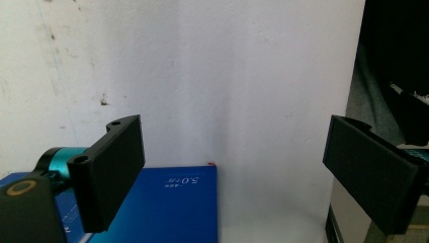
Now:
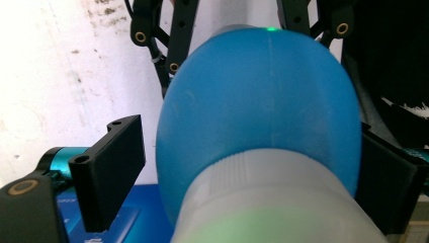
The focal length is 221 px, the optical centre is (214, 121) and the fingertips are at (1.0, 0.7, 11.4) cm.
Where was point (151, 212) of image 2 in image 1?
[138, 196]
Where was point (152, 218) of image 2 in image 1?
[138, 203]
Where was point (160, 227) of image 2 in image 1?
[148, 212]
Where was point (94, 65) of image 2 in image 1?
[72, 18]
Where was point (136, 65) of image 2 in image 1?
[123, 21]
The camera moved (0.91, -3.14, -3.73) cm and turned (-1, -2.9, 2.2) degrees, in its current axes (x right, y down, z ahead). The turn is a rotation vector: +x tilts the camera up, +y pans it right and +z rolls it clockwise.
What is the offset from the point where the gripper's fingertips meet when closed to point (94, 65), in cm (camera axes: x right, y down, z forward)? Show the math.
Match in image 1: (72, 18)
Lens distortion: small
Corrected for the turn = (72, 18) rotated by (1, 2.9, -2.2) degrees = (82, 22)
Disparity in y = 22 - 65 = -43 px
Pixels from centre = 22 - 121 = -99 px
Depth = (focal length × move down - pixels from centre × move ahead) / disparity = (221 × (-3.14) - (-99) × (-3.73)) / (-43) = (-693.94 - 369.27) / (-43) = -1063.21 / (-43) = 24.7 cm
Right of the camera ≈ -13.6 cm
Down from the camera ≈ -6.4 cm
From the fingertips = (right, down, depth) - fingertips = (-13.6, -6.4, 24.7) - (1.0, 0.7, 11.4) = (-14.6, -7.1, 13.3) cm
Between the fingers? no
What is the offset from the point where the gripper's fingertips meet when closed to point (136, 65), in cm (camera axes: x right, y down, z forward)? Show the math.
Match in image 1: (123, 21)
Lens distortion: small
Corrected for the turn = (123, 21) rotated by (1, 2.9, -2.2) degrees = (131, 22)
Disparity in y = 22 - 65 = -43 px
Pixels from centre = 22 - 121 = -99 px
Depth = (focal length × move down - pixels from centre × move ahead) / disparity = (221 × (-3.14) - (-99) × (-3.73)) / (-43) = (-693.94 - 369.27) / (-43) = -1063.21 / (-43) = 24.7 cm
Right of the camera ≈ -8.9 cm
Down from the camera ≈ -6.4 cm
From the fingertips = (right, down, depth) - fingertips = (-8.9, -6.4, 24.7) - (1.0, 0.7, 11.4) = (-9.9, -7.1, 13.3) cm
Between the fingers? no
